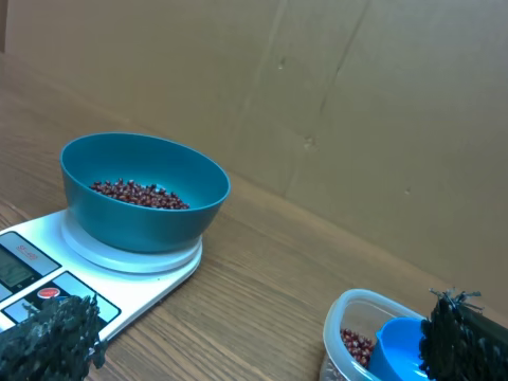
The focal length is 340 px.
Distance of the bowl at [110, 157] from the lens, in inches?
16 in
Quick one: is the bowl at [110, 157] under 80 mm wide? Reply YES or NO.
NO
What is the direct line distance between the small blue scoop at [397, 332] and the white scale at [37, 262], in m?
0.33 m
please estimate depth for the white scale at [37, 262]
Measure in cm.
30 cm
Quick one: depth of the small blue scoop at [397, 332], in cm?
31 cm
